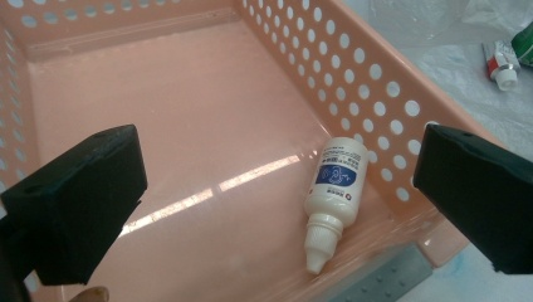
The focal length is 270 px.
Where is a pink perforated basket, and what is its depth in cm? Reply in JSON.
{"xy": [352, 76], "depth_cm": 17.1}
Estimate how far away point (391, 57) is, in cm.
14.3
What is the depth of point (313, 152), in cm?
20.1
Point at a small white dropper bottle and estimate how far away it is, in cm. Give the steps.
Pixel: (333, 189)
Opposite edges: (310, 271), (353, 139)
Apparent span = √((353 - 310)² + (271 - 139)²) = 139 px
Actual span ≈ 8.2 cm
Depth = focal length × actual span / apparent span = 270 × 8.2 / 139 = 15.9 cm
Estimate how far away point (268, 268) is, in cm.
15.6
